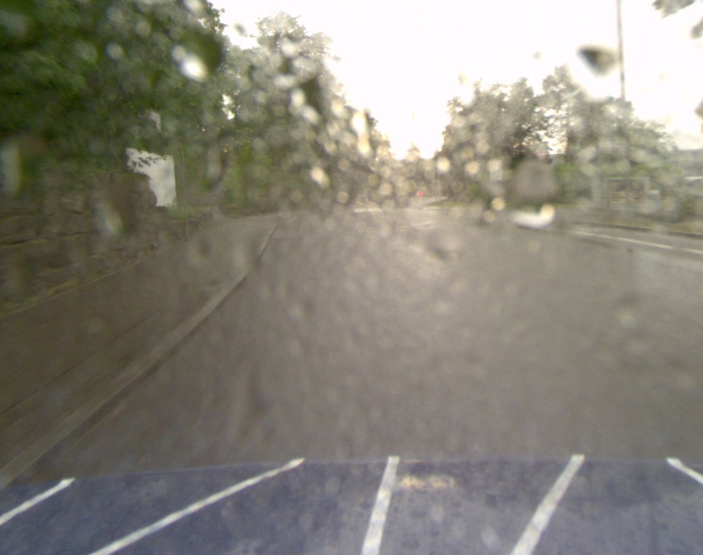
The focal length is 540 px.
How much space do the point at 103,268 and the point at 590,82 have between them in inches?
2737

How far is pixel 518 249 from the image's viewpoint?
11876 millimetres

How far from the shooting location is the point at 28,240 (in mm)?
8693

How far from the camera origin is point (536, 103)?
6934 cm

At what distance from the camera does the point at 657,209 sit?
2383cm

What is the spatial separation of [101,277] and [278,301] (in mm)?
3788

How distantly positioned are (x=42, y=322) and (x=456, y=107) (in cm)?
7078

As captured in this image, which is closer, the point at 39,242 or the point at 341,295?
the point at 341,295

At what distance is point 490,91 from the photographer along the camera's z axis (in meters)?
73.1

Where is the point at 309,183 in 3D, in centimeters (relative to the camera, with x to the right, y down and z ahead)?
(-471, -1129, 6433)

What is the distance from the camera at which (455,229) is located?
17707 millimetres

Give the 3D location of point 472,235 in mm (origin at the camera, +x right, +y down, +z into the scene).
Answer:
(3570, -1239, 15523)

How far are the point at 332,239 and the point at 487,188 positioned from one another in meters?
35.4

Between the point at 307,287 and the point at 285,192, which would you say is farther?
the point at 285,192

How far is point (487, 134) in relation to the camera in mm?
65915

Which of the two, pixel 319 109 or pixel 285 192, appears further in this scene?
pixel 319 109

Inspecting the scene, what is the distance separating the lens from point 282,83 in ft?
232

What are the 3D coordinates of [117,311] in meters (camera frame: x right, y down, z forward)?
(-3.01, 0.39, 7.57)

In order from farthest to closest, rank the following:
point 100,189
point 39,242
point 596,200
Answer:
point 596,200 > point 100,189 > point 39,242

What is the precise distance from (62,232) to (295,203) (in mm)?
45343

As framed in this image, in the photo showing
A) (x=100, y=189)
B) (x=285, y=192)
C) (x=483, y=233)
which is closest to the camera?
(x=100, y=189)

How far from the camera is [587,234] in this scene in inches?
544

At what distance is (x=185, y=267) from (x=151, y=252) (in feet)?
8.91
